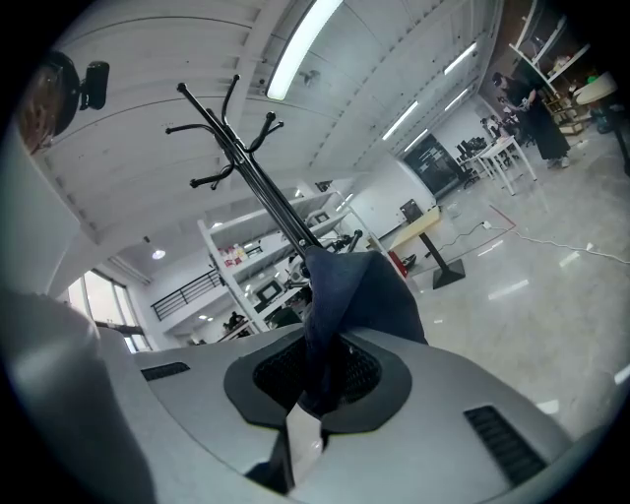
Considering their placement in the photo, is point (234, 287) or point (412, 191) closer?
point (234, 287)

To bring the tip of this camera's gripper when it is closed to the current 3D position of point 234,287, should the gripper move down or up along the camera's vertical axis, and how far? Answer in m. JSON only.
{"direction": "down", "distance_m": 0.242}

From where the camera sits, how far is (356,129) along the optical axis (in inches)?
105.51

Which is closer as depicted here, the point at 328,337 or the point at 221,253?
the point at 328,337

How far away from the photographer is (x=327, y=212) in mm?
2159

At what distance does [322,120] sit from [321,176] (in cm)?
129.5

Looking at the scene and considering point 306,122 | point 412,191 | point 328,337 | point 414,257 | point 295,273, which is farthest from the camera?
point 412,191

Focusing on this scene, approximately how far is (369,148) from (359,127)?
4.327 ft

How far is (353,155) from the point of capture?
364.9 centimetres

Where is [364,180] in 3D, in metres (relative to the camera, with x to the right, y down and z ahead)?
(1.586, -2.447, 4.849)

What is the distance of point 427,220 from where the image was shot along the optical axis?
141.1 cm

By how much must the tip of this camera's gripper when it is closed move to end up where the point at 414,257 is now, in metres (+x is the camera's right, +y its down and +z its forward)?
(1.709, 0.082, 2.287)

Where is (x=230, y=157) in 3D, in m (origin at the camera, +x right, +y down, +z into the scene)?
(-0.220, -0.228, 0.301)

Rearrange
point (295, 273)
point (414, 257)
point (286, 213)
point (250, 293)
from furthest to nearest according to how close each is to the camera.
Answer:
point (414, 257)
point (295, 273)
point (250, 293)
point (286, 213)

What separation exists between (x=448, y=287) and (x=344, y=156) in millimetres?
3636

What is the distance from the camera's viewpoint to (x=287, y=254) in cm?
200.4

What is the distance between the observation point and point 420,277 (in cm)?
195.1

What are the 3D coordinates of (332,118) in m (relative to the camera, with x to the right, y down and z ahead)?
(0.218, -2.298, 2.095)

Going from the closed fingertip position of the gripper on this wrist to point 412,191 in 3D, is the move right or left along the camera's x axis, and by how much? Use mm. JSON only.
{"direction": "right", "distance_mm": 3104}

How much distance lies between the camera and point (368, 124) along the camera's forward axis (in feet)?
8.855

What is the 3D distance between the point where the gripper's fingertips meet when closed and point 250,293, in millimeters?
1394

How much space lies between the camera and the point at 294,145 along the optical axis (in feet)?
7.328

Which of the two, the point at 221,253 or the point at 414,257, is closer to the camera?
the point at 221,253

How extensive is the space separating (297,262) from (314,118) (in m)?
2.250

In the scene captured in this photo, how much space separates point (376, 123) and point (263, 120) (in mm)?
2831

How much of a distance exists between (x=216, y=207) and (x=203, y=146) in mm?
834

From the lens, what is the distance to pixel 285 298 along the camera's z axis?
3.894 feet
